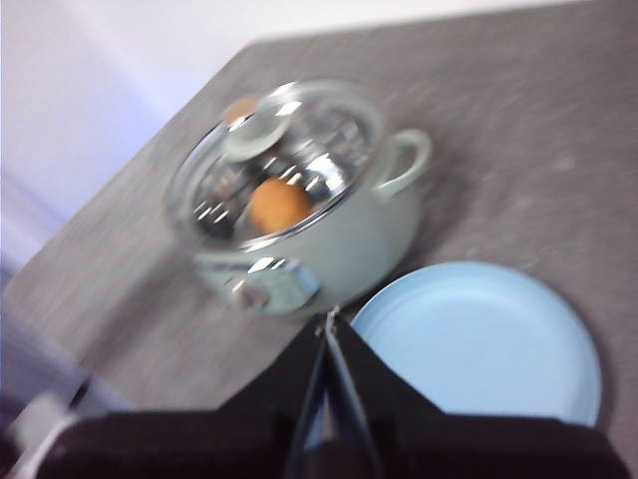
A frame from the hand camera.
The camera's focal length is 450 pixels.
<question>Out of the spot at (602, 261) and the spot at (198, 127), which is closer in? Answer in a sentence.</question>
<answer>The spot at (602, 261) is in front.</answer>
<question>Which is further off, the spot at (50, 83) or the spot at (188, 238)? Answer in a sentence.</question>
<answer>The spot at (50, 83) is more distant.</answer>
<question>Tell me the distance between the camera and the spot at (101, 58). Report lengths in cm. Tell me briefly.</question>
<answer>117.8 centimeters or so.</answer>
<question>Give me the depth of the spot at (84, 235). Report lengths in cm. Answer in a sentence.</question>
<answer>The spot at (84, 235) sits about 77.5 centimeters away.</answer>
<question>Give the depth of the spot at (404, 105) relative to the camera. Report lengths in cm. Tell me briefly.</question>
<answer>About 64.8 centimeters.</answer>
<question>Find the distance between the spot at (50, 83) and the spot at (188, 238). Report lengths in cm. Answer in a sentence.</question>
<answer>It comes to 102.2 centimeters.</answer>
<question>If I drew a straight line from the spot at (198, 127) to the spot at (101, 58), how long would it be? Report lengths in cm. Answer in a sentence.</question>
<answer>That's roughly 52.0 centimeters.</answer>
